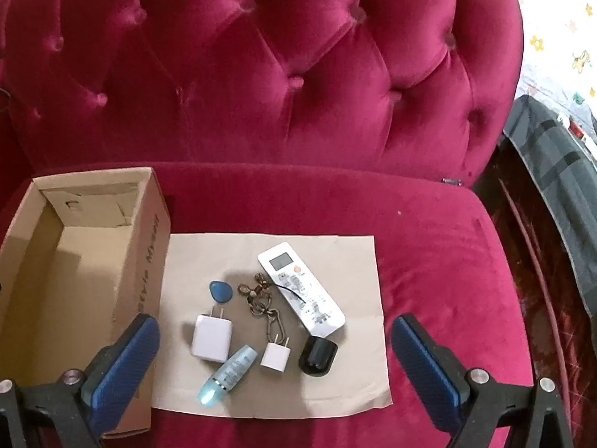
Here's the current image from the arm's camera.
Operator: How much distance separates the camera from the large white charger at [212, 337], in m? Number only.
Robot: 0.304
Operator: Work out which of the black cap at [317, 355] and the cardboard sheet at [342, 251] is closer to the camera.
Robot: black cap
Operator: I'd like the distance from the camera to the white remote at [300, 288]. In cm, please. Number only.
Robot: 34.7
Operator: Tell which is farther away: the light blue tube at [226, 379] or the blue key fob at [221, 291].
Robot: blue key fob
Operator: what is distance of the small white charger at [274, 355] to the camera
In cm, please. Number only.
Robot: 29.7
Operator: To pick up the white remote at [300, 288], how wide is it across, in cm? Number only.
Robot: 4.7
